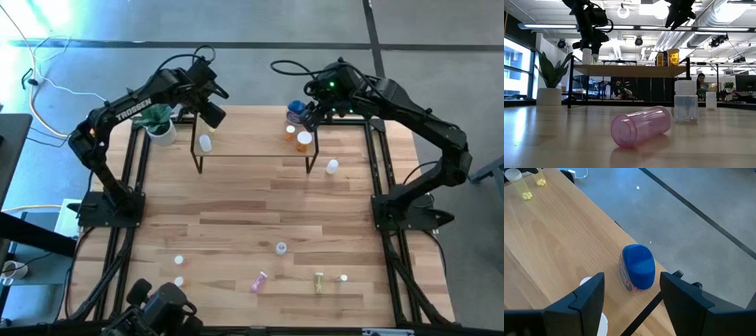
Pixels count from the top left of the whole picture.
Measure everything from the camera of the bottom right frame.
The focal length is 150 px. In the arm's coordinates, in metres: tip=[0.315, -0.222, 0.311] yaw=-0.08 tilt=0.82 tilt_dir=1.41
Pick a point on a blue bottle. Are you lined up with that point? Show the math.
Blue bottle: at (638, 267)
Spot straight below the gripper: (618, 306)
Error right in the image ≈ 0.020 m
Error up in the image ≈ 0.040 m
Image right, in the arm's axes = (cos(yaw), sin(yaw)) = (cos(-0.08), sin(-0.08)) = (0.997, -0.080)
Image up, in the arm's axes = (-sin(yaw), cos(yaw)) = (0.080, 0.997)
Move = error right × image right + error up × image up = 0.020 × (0.997, -0.080) + 0.040 × (0.080, 0.997) = (0.023, 0.038) m
Goal = tip + move = (0.315, -0.222) + (0.023, 0.038) = (0.338, -0.184) m
Distance to move = √(0.023² + 0.038²) = 0.044 m
Lined up (within 0.02 m)? 0.044 ≥ 0.02, so no
